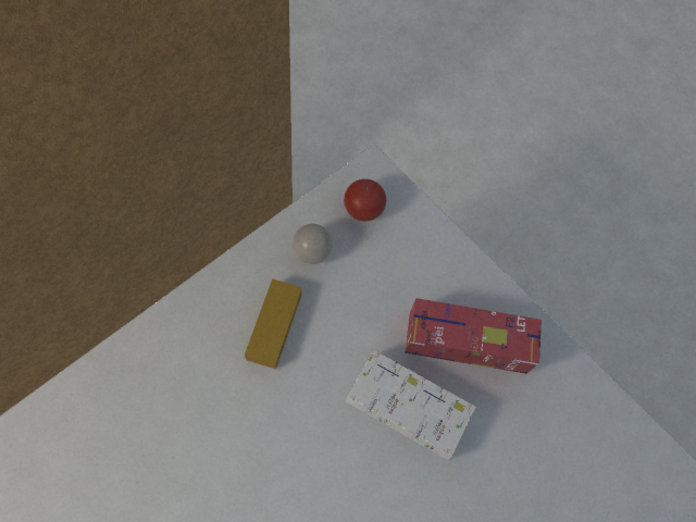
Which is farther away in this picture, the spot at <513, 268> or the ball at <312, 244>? the spot at <513, 268>
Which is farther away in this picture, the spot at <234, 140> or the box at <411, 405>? the spot at <234, 140>
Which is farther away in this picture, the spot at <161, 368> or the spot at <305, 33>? the spot at <305, 33>
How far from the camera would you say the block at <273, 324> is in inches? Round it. 43 in
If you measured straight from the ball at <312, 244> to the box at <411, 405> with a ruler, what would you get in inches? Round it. 12 in
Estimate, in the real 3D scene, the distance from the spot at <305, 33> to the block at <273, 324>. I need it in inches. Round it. 53 in
